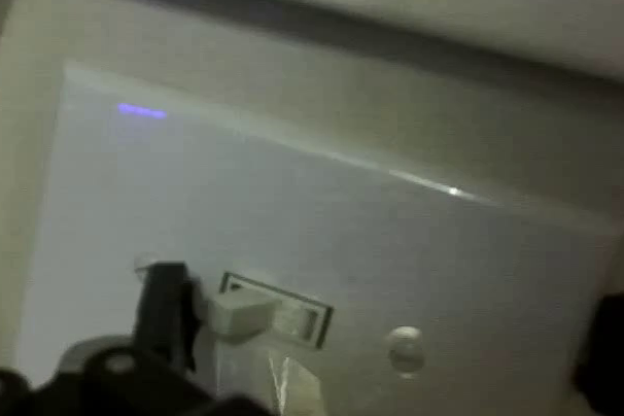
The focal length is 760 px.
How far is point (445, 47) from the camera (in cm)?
14.8
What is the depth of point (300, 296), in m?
0.16
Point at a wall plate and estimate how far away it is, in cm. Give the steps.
Pixel: (461, 261)
Opposite edges: (40, 221), (578, 348)
Apparent size = √((578 - 40)² + (348 - 221)²) = 553 px
True size ≈ 12.0 cm
Depth = focal length · true size / apparent size = 760 · 12.0 / 553 = 16.5 cm
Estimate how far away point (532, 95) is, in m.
0.14
